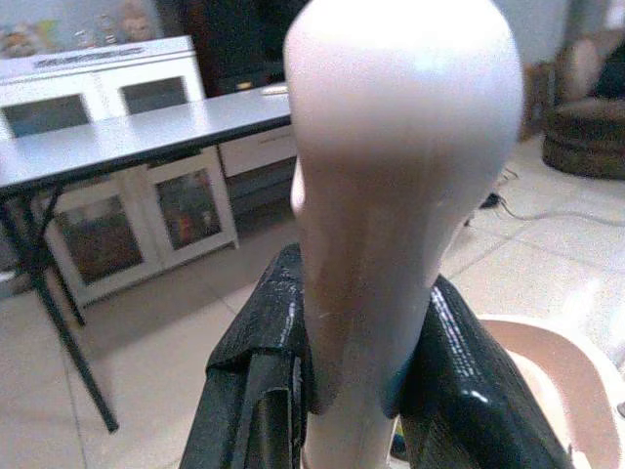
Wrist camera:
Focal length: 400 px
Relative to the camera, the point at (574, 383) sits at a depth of 19 in.
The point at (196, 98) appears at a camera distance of 53 in.
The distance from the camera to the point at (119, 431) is 37 in.
